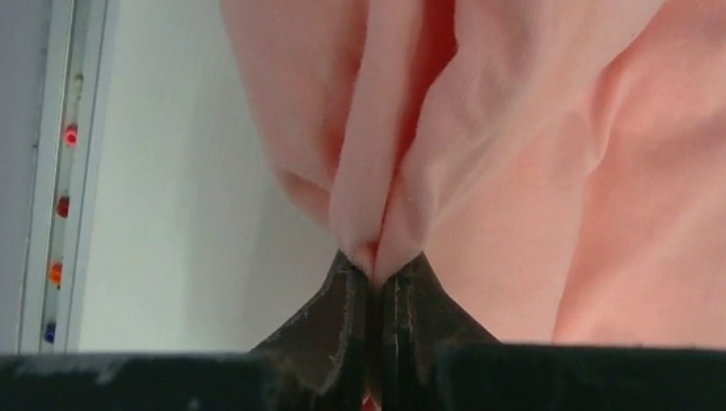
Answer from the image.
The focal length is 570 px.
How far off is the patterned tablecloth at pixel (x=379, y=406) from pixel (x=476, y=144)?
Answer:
No patterned tablecloth in view, so I can't say.
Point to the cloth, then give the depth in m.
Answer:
(x=574, y=128), 0.165 meters
